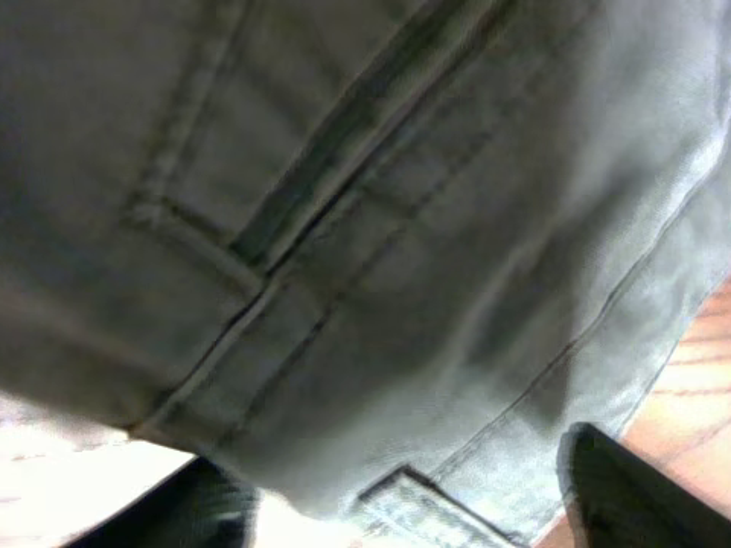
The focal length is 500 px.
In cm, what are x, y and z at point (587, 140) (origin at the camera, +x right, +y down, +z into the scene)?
(5.0, -3.0, 10.6)

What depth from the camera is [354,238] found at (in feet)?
0.327

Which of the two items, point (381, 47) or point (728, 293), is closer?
point (381, 47)

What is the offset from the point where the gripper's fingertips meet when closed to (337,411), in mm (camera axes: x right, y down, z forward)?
(-15, -3, 17)

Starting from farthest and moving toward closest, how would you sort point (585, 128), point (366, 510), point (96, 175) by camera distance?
1. point (366, 510)
2. point (585, 128)
3. point (96, 175)

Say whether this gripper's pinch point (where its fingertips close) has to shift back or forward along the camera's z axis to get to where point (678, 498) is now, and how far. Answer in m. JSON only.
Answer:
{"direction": "back", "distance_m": 0.035}

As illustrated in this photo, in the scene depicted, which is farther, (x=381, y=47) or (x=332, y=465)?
(x=332, y=465)

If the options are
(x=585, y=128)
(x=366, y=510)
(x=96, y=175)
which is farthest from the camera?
(x=366, y=510)

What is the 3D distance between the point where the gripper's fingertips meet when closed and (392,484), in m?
0.038

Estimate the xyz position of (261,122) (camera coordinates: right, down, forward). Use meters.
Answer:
(-0.017, -0.025, 0.084)

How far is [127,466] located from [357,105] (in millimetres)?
82

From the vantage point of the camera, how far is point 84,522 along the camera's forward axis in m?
0.104

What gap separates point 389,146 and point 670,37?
69 millimetres

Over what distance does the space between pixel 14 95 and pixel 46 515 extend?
7.7 cm

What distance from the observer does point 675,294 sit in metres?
0.132

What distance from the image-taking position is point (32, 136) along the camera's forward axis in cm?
7.6

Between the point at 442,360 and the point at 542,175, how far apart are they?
0.048 meters

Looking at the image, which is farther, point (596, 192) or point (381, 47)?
point (596, 192)

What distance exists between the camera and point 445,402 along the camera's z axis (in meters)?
0.122

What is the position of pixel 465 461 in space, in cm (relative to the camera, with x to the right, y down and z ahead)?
(2.7, 5.1, 13.1)

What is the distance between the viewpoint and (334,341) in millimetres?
106

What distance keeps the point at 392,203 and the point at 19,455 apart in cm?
8.2

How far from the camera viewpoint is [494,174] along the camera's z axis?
4.07 inches

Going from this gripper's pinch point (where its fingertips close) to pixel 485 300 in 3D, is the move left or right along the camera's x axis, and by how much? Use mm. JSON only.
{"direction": "right", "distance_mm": 19}

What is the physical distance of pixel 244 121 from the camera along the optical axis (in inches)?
3.27

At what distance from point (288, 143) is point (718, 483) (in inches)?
8.77

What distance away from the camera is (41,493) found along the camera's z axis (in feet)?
0.324
